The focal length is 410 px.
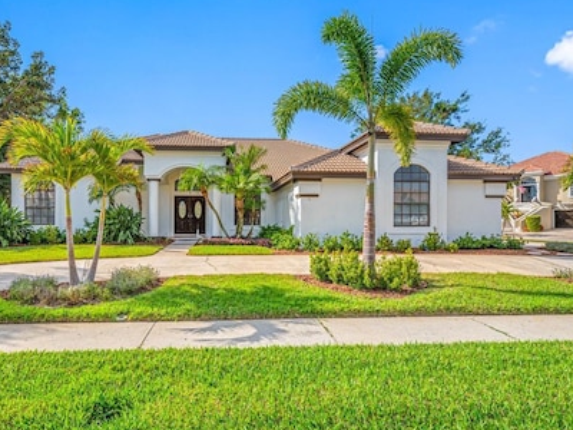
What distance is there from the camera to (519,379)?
4.15 meters

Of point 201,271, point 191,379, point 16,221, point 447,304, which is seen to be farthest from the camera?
point 16,221

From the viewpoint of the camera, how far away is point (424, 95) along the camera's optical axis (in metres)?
35.9

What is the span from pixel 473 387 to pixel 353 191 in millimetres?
14349

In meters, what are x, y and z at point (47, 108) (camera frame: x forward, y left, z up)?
(25.18, 15.36, 6.86)

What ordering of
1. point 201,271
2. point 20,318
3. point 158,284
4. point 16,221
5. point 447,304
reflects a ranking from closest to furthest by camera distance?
point 20,318 < point 447,304 < point 158,284 < point 201,271 < point 16,221

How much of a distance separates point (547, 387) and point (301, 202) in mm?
13770

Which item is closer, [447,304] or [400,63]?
[447,304]

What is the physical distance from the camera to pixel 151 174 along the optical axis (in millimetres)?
19550

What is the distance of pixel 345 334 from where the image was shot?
18.8 feet

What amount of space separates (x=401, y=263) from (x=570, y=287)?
3540 millimetres

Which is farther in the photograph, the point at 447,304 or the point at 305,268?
the point at 305,268

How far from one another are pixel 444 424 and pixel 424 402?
1.01 feet

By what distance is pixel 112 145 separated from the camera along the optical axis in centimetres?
787

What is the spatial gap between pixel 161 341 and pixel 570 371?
4.41m

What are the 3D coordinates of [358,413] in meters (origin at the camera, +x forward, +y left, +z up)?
(3.31, -0.55, -1.55)

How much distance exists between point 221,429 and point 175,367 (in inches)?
51.4

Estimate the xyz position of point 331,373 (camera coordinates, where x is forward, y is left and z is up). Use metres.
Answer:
(4.13, -0.42, -1.55)

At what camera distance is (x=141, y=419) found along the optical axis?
307 cm

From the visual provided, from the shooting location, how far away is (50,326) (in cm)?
573

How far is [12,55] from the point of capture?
2258 cm

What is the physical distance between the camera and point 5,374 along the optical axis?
3.76 m

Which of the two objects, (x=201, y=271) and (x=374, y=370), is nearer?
(x=374, y=370)
